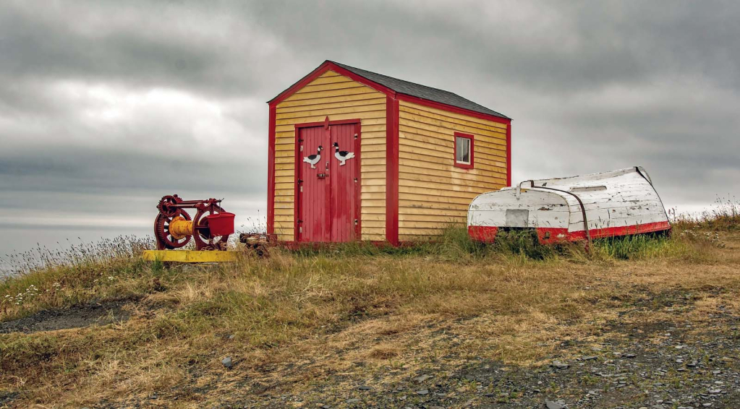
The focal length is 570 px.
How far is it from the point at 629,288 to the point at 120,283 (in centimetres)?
757

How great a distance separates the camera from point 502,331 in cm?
523

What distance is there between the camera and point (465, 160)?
44.8 feet

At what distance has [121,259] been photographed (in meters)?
10.8

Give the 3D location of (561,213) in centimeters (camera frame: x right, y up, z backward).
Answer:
(308, -15, -920)

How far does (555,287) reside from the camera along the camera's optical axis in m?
7.05

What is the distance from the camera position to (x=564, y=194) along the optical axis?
9.37 m

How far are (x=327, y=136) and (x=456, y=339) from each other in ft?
26.5

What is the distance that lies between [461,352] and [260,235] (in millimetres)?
6447

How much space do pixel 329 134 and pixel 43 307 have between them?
6.38 metres

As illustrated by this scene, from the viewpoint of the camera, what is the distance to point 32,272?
35.9ft

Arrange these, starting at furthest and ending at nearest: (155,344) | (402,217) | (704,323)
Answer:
(402,217) > (155,344) > (704,323)

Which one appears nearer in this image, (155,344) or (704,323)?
(704,323)

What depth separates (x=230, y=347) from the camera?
5762mm

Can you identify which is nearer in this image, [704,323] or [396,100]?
[704,323]

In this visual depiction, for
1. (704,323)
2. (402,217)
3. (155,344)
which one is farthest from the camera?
(402,217)

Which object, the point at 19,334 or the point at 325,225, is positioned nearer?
the point at 19,334

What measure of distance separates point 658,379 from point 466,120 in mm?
10464

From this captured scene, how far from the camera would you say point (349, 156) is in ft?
40.1

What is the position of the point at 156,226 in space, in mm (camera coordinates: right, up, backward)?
(-3927, -406, -10531)

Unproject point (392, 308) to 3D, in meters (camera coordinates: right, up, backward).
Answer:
(0.26, -1.21, -6.65)

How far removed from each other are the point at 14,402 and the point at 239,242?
7.28m

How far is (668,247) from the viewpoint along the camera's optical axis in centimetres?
989
